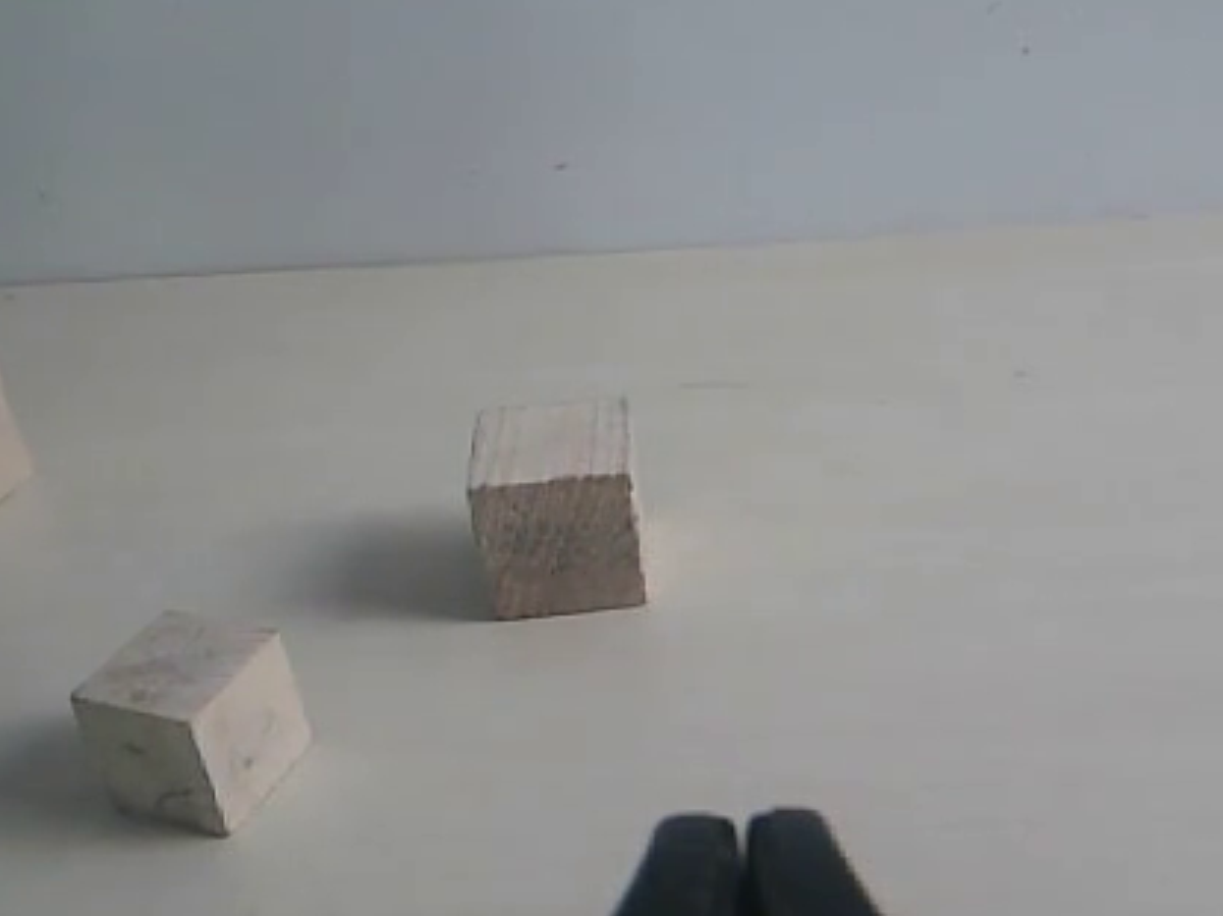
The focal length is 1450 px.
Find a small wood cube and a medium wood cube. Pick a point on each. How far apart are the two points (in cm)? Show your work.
Small wood cube: at (193, 717), depth ≈ 36.4 cm
Medium wood cube: at (558, 505), depth ≈ 43.1 cm
Difference in the image plane ≈ 9.9 cm
Depth difference = 43.1 - 36.4 = 6.7 cm
Distance = √(difference in the image plane² + depth difference²) = √(9.9² + 6.7²) = 12.0 cm
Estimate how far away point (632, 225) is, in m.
0.693
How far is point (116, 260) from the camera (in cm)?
71.9
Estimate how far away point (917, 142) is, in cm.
66.3
